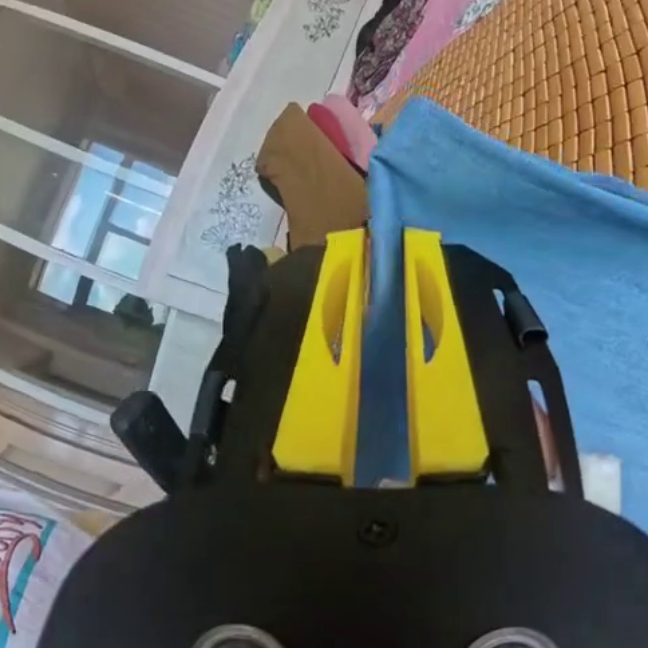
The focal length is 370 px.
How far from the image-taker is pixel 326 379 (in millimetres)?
77

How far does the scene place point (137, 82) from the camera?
4.133 feet

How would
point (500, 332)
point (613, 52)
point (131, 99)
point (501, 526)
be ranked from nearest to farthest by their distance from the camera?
1. point (501, 526)
2. point (500, 332)
3. point (613, 52)
4. point (131, 99)

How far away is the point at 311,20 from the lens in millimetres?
1324

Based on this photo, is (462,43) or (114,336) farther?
(114,336)

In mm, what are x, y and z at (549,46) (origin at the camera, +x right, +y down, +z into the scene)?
(311, -372, 357)

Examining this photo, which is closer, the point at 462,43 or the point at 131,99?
the point at 462,43

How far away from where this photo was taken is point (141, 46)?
1223 mm

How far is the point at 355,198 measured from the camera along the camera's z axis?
0.75 m

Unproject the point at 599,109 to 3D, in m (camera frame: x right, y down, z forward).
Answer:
(0.294, -0.216, 0.282)

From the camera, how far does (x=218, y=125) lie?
1.30m

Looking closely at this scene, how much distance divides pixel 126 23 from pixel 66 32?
0.29 meters

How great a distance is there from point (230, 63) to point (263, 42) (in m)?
0.17

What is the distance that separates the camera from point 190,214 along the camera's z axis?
4.280ft

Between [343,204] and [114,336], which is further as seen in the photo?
[114,336]

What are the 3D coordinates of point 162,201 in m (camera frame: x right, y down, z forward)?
(-0.636, -0.440, 1.338)

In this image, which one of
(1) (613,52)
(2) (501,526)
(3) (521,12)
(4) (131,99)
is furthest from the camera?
(4) (131,99)

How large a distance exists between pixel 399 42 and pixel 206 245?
3.205 ft

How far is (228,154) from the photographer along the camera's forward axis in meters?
1.31

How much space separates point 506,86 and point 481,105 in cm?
5.9

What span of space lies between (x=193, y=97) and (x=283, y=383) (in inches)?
64.88

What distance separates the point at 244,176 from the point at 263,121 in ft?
0.80

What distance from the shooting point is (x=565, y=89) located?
0.33 m
